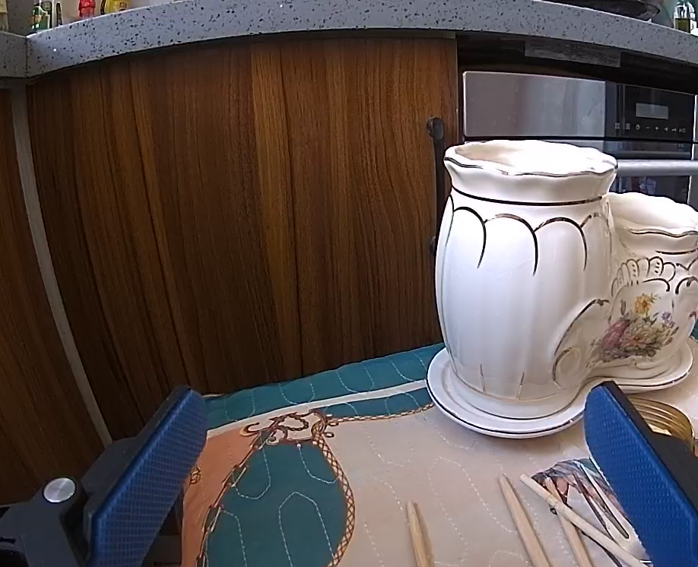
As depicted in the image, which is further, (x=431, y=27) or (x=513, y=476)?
(x=431, y=27)

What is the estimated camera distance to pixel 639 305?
0.684 ft

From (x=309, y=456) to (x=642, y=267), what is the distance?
19.9 centimetres

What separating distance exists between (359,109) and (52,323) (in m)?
0.40

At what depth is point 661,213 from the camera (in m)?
0.24

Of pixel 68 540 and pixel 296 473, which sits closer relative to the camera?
pixel 68 540

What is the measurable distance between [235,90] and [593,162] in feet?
1.10

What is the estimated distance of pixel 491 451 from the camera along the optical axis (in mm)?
230

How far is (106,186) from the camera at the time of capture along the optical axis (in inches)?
16.60

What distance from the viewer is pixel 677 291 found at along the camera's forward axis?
20.4 cm

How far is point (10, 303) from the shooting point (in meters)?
0.35

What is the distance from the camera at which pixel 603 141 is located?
0.50 metres

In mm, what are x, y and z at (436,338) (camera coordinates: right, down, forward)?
(105, 67, 555)

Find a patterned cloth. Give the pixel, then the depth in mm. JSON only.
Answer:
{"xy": [322, 493], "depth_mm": 209}

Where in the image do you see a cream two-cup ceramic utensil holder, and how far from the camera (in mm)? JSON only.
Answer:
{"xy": [535, 294], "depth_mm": 186}

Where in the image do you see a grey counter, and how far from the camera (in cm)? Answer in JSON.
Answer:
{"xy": [246, 20], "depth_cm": 36.5}

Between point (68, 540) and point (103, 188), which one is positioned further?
point (103, 188)

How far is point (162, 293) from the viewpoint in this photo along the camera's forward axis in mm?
474

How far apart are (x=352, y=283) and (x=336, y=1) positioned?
11.42 inches

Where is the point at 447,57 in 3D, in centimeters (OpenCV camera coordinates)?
(9.8, -23.3, 43.5)
